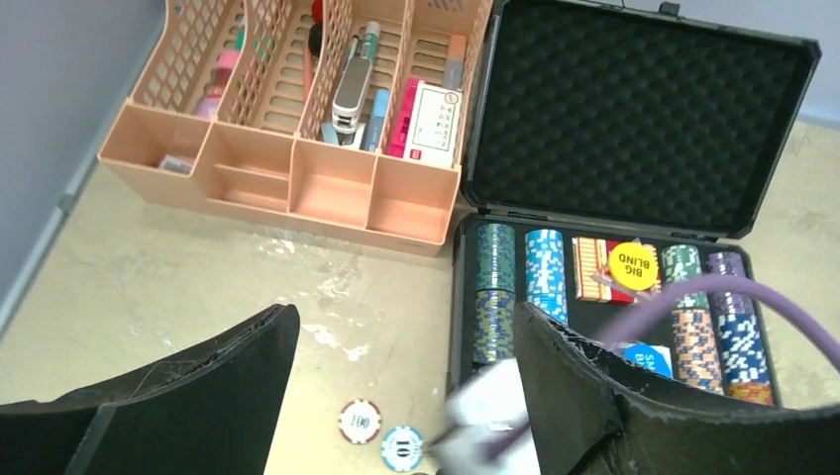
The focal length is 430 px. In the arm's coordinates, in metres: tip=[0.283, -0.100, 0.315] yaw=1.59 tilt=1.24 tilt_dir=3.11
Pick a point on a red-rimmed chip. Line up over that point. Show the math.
Red-rimmed chip: pixel (360, 418)
Where the gripper would land: (374, 385)
Offset right in the image ≈ -0.013 m
Offset up in the image ≈ -0.031 m
Image right, in the arm's axes = (cos(yaw), sin(yaw)) = (cos(1.59), sin(1.59)) = (-0.019, 1.000)
Image up, in the arm's axes = (-sin(yaw), cos(yaw)) = (-1.000, -0.019)
Move = offset right × image right + offset up × image up = -0.013 × (-0.019, 1.000) + (-0.031) × (-1.000, -0.019) = (0.031, -0.012) m
Goal = tip + move = (0.283, -0.100) + (0.031, -0.012) = (0.314, -0.112) m
Distance to move = √(0.031² + (-0.012)²) = 0.033 m
Lined up already (within 0.02 m)? 0.033 ≥ 0.02, so no
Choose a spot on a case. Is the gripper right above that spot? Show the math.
Case: pixel (637, 103)
Where the gripper would land: (374, 385)
Offset right in the image ≈ 0.254 m
Offset up in the image ≈ 0.272 m
Image right, in the arm's axes = (cos(yaw), sin(yaw)) = (cos(1.59), sin(1.59)) = (-0.019, 1.000)
Image up, in the arm's axes = (-sin(yaw), cos(yaw)) = (-1.000, -0.019)
Move = offset right × image right + offset up × image up = 0.254 × (-0.019, 1.000) + 0.272 × (-1.000, -0.019) = (-0.277, 0.249) m
Goal = tip + move = (0.283, -0.100) + (-0.277, 0.249) = (0.006, 0.149) m
Distance to move = √((-0.277)² + 0.249²) = 0.372 m
Lined up (within 0.02 m)? 0.372 ≥ 0.02, so no
